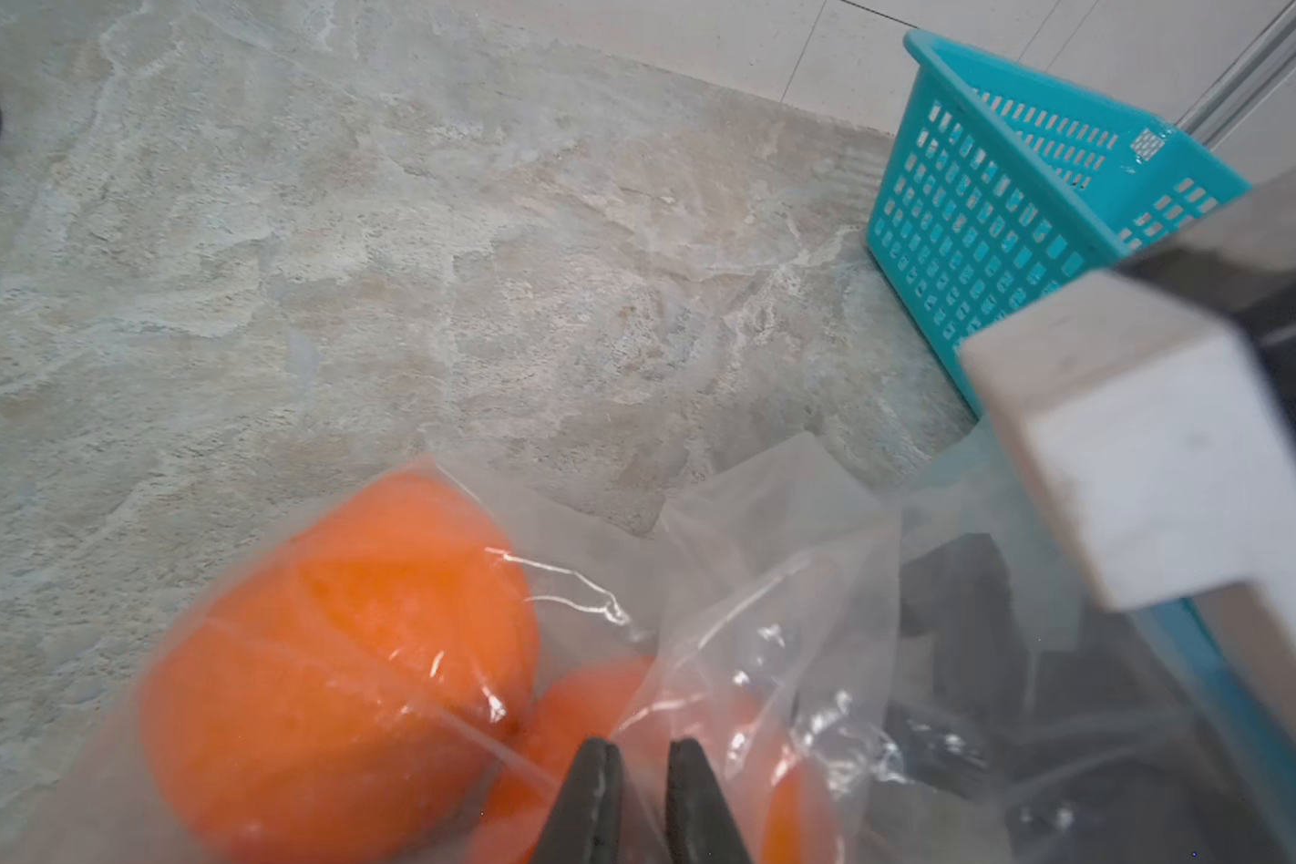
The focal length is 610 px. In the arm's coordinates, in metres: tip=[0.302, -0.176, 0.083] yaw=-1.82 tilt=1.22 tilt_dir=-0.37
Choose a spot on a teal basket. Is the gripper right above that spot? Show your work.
Teal basket: pixel (1036, 179)
Where the gripper would land: (631, 770)
Gap right in the picture ≈ 0.167 m
Gap up in the picture ≈ 0.217 m
Picture right, in the arm's axes = (cos(yaw), sin(yaw)) = (cos(-1.82), sin(-1.82)) = (-0.247, -0.969)
Picture up, in the arm's axes = (-sin(yaw), cos(yaw)) = (0.969, -0.247)
Move = gap right · picture right + gap up · picture up = 0.167 · (-0.247, -0.969) + 0.217 · (0.969, -0.247) = (0.169, -0.215) m
Target = tip + move = (0.302, -0.176) + (0.169, -0.215) = (0.471, -0.391) m
Length of the move = √(0.169² + (-0.215)²) = 0.273 m
Lined up (within 0.02 m)? 0.273 ≥ 0.02, so no
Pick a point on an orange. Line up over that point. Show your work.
Orange: pixel (264, 692)
Where the gripper would land: (631, 770)
Gap right in the picture ≈ -0.066 m
Gap up in the picture ≈ 0.018 m
Picture right, in the arm's axes = (cos(yaw), sin(yaw)) = (cos(-1.82), sin(-1.82)) = (-0.247, -0.969)
Picture up, in the arm's axes = (-sin(yaw), cos(yaw)) = (0.969, -0.247)
Move = gap right · picture right + gap up · picture up = -0.066 · (-0.247, -0.969) + 0.018 · (0.969, -0.247) = (0.034, 0.060) m
Target = tip + move = (0.302, -0.176) + (0.034, 0.060) = (0.336, -0.116) m
Length of the move = √(0.034² + 0.060²) = 0.069 m
Lined up to begin with (within 0.02 m)? 0.069 ≥ 0.02, so no
